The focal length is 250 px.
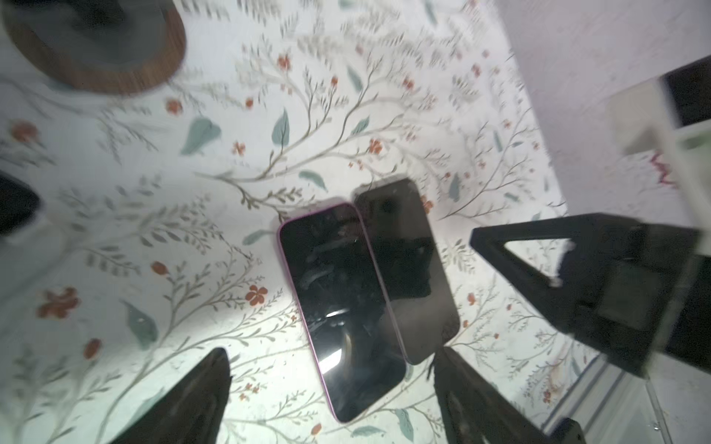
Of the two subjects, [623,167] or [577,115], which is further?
[577,115]

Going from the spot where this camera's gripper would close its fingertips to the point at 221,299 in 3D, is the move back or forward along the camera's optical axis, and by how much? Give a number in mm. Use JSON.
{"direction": "forward", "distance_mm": 73}

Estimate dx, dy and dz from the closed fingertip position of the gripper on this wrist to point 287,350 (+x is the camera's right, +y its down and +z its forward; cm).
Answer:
(-3.3, 3.7, 8.4)

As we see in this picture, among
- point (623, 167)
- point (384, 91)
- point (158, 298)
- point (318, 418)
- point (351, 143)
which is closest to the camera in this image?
point (158, 298)

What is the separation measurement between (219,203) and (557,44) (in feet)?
1.71

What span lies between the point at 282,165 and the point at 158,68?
10.0 cm

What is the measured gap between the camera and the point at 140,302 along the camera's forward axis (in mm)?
150

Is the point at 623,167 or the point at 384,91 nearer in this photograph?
the point at 384,91

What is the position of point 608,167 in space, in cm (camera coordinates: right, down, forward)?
(39.7, -7.1, 35.9)

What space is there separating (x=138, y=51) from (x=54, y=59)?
0.04 metres

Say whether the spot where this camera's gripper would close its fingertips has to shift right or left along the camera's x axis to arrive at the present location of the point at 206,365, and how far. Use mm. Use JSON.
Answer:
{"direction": "left", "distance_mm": 42}

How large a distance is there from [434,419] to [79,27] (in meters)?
0.37

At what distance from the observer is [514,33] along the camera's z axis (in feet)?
1.37

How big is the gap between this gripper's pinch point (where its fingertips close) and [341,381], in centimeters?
10.6

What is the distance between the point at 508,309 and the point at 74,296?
37.3 centimetres

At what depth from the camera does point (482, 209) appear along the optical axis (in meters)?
0.29

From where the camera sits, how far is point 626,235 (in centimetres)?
12.5

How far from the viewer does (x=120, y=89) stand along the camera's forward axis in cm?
16.0

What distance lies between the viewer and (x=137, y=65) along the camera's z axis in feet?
0.53

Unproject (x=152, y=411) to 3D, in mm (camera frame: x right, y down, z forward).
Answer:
(-51, 50, 69)

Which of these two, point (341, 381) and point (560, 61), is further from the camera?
point (560, 61)

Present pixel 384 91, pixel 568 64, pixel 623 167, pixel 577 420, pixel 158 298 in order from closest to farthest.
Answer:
1. pixel 158 298
2. pixel 384 91
3. pixel 577 420
4. pixel 623 167
5. pixel 568 64

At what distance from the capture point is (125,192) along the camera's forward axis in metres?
0.16

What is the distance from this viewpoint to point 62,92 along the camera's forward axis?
15.1 cm

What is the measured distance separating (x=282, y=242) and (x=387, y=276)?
3.65 inches

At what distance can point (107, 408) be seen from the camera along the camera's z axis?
0.14m

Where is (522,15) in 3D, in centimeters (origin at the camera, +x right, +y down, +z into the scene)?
(30.5, -30.9, 40.1)
